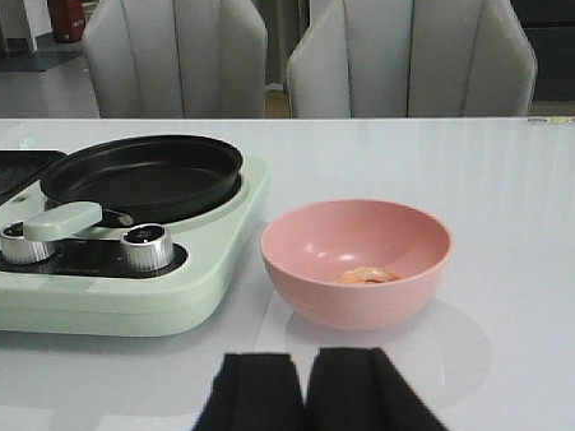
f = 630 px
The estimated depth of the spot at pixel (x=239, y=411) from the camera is 0.09 metres.
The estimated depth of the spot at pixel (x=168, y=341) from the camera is 0.43 metres.
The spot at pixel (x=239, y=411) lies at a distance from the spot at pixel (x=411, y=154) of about 0.68 metres.
